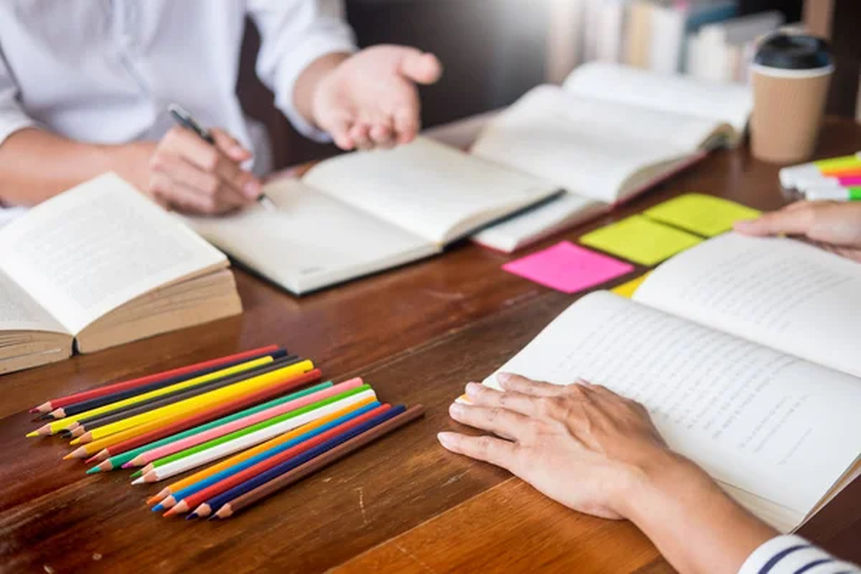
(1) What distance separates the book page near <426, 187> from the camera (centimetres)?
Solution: around 120.3 centimetres
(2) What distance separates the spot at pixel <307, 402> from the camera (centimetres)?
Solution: around 92.9 centimetres
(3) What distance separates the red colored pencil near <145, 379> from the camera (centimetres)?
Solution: around 95.6 centimetres
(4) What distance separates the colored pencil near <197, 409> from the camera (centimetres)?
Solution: around 92.4 centimetres
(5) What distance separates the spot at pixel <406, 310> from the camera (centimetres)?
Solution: around 105.8 centimetres
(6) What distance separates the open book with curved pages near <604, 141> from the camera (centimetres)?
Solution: around 127.9 centimetres
